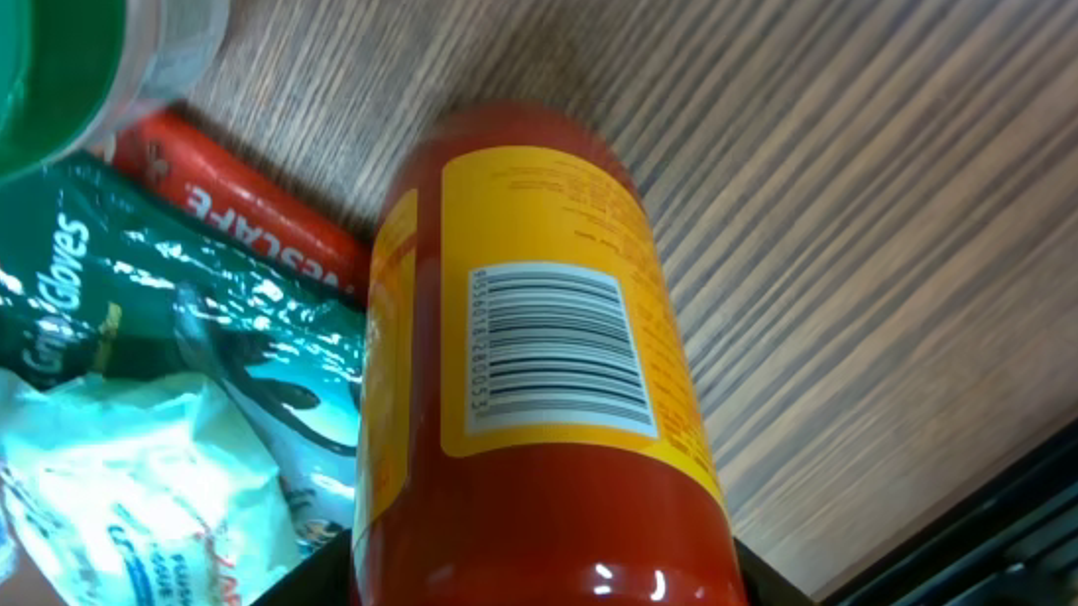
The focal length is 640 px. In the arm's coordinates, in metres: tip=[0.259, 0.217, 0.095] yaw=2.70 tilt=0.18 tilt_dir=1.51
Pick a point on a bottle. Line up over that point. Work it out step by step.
Bottle: pixel (545, 551)
Where the gripper would land: (514, 235)
Offset right in the image ≈ 0.000 m
Offset up in the image ≈ 0.028 m, ignoring height (the point only appears below the landing spot because of the viewpoint)
Image right, in the arm's axes = (cos(yaw), sin(yaw)) = (cos(2.70), sin(2.70)) = (-0.904, 0.427)
Image up, in the arm's axes = (-sin(yaw), cos(yaw)) = (-0.427, -0.904)
Move = offset right × image right + offset up × image up = 0.000 × (-0.904, 0.427) + 0.028 × (-0.427, -0.904) = (-0.012, -0.025) m
New position = tip + move = (0.259, 0.217) + (-0.012, -0.025) = (0.247, 0.192) m
Length of the move = √((-0.012)² + (-0.025)²) = 0.028 m
Lined up before the move (within 0.02 m)? 0.028 ≥ 0.02, so no
